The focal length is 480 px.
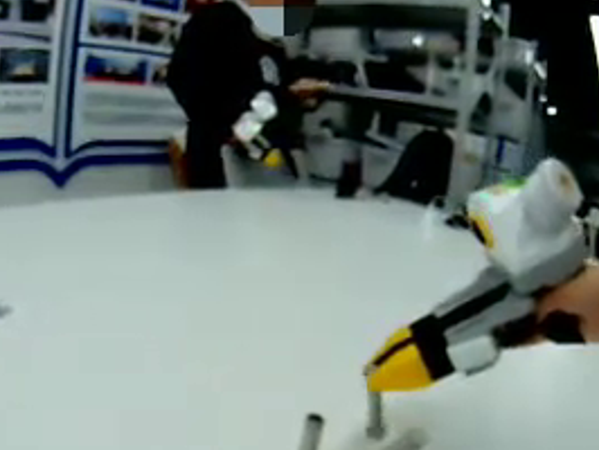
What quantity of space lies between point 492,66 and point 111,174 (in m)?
2.328

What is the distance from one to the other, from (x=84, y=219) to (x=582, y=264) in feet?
2.893

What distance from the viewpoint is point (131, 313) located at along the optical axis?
0.500 meters

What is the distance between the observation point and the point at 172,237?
85.4cm

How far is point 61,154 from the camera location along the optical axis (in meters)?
2.147

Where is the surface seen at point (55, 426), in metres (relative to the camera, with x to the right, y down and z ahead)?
(-0.176, 0.142, 0.290)

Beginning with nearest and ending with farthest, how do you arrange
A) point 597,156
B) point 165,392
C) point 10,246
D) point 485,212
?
point 485,212, point 165,392, point 10,246, point 597,156

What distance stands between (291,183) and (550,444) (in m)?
1.449

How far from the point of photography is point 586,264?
288 mm

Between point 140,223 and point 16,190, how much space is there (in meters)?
1.479

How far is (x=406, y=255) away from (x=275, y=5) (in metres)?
1.051

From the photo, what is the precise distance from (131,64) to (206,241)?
188.9cm

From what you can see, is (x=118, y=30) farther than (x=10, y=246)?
Yes

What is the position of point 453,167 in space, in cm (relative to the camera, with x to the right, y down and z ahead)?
(75.2, -29.8, 224.8)

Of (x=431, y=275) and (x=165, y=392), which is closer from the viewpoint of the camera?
(x=165, y=392)

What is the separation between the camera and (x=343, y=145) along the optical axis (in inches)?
109.27

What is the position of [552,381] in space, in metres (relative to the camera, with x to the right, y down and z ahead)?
(0.311, 0.171, 0.495)

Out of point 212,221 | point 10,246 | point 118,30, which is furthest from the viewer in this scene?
point 118,30

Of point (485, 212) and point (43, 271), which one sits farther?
point (43, 271)

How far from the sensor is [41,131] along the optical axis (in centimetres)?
203.1

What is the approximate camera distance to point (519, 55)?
3.105 metres

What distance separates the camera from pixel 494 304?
1.019 ft

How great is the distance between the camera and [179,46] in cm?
159.0
